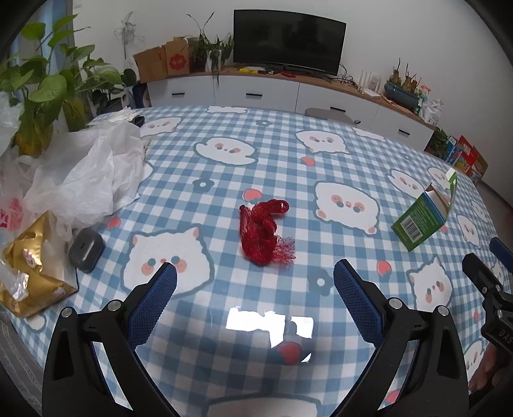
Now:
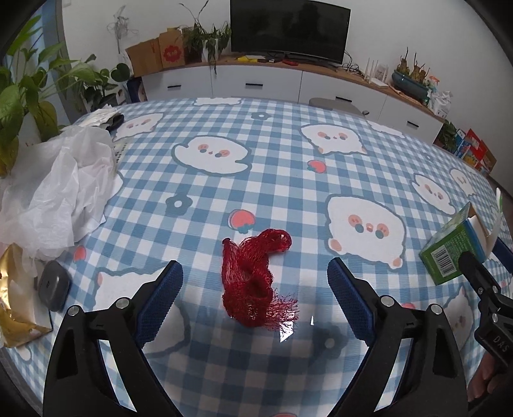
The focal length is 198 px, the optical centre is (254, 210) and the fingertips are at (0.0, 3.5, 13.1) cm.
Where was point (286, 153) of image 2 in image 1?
[284, 152]
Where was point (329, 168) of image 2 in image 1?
[317, 163]
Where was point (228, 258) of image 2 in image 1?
[244, 216]
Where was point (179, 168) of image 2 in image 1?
[201, 160]
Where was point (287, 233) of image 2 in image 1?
[286, 202]
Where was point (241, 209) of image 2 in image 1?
[252, 188]
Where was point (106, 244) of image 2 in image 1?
[141, 214]
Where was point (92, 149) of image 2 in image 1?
[125, 141]
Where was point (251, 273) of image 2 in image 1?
[262, 224]
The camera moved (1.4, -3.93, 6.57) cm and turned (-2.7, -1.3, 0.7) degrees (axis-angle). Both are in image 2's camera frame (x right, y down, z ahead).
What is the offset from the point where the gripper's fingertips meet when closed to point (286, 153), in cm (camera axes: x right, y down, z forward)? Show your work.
Match in image 1: (284, 152)
Lens distortion: too large to triangulate
Depth ~ 24.0 cm
Right of the camera ~ 4.0 cm
Down from the camera ~ -7.2 cm
Offset = (right, down, depth) - fingertips = (4.0, -7.2, 24.0) - (0.0, 3.5, 13.1) = (4.0, -10.7, 10.9) cm
Between the fingers? no
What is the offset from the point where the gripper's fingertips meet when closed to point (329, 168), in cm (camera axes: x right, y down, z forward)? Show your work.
Match in image 1: (317, 163)
Lens distortion: too large to triangulate
Depth ~ 22.7 cm
Right of the camera ~ 9.2 cm
Down from the camera ~ -5.2 cm
Offset = (right, down, depth) - fingertips = (9.2, -5.2, 22.7) - (0.0, 3.5, 13.1) = (9.2, -8.7, 9.6) cm
Between the fingers? no
